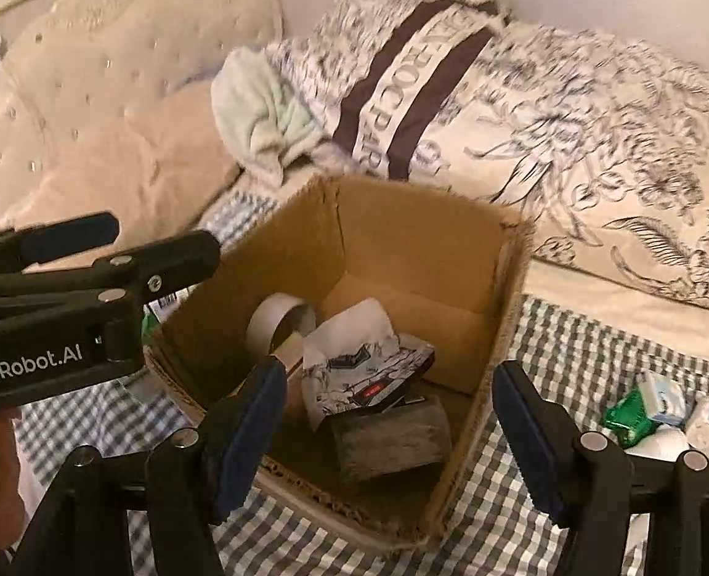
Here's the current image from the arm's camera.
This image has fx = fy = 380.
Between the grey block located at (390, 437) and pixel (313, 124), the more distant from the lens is pixel (313, 124).
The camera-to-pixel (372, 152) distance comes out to 50.5 centimeters.
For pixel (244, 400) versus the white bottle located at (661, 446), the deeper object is the white bottle located at (661, 446).
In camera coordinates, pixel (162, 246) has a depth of 11.8 centimeters.
